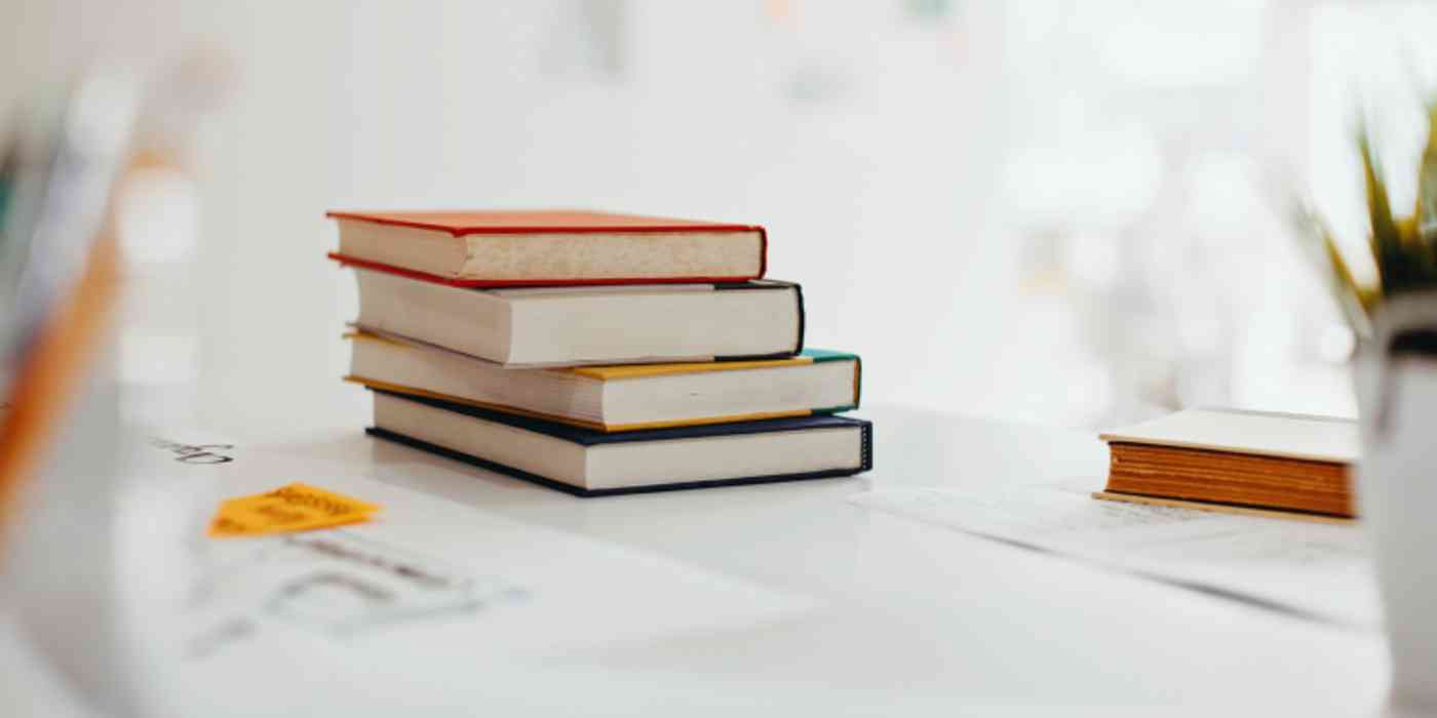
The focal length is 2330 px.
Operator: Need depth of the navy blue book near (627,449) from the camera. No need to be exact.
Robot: Approximately 95 centimetres.
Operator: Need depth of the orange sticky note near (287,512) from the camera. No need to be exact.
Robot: Approximately 88 centimetres.
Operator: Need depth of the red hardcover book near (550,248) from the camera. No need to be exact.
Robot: Approximately 96 centimetres.
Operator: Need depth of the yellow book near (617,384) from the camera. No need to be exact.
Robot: Approximately 95 centimetres.
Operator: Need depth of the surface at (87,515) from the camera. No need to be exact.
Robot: Approximately 69 centimetres.
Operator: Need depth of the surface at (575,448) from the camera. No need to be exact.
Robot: Approximately 95 centimetres.
